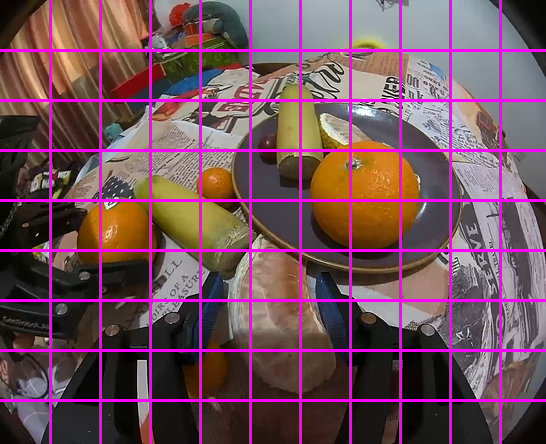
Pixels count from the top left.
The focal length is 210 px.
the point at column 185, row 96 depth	33.0 cm
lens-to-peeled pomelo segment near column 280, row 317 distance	9.5 cm
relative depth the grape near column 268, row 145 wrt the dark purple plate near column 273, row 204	2.2 cm
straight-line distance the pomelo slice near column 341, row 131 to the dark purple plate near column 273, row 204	8.8 cm
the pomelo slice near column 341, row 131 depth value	15.7 cm
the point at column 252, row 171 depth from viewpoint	15.9 cm
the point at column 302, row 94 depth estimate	16.6 cm
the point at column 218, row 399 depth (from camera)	8.4 cm
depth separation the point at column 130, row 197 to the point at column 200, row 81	58.6 cm
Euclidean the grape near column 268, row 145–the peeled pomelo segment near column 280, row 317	13.0 cm
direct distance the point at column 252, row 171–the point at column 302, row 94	9.0 cm
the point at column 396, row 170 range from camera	8.5 cm
